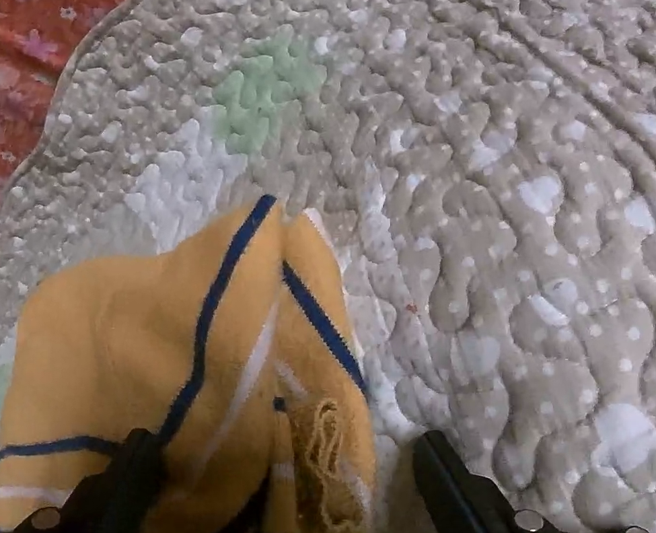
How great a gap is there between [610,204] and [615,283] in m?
0.02

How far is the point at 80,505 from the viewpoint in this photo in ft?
0.21

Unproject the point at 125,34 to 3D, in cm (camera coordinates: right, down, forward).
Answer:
(-12.4, -15.6, 21.5)

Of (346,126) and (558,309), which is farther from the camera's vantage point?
(346,126)

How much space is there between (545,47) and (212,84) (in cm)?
19.1

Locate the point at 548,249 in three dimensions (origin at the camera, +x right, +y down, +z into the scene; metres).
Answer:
(0.057, -0.006, 0.097)

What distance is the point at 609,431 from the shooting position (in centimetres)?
7.2

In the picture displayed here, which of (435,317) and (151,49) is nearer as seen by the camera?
(435,317)

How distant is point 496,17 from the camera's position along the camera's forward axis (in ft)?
0.47

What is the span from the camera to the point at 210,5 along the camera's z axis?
0.21 meters

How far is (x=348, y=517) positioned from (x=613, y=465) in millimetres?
74

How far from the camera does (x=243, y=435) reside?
0.11 meters

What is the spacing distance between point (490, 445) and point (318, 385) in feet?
0.17

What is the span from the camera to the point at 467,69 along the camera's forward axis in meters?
0.14

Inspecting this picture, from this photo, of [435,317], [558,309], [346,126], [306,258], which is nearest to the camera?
[558,309]

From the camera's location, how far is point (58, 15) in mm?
200

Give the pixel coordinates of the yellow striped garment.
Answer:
(212, 373)

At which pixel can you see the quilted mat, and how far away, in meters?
[529, 198], 0.106 meters

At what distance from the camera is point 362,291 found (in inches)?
5.27
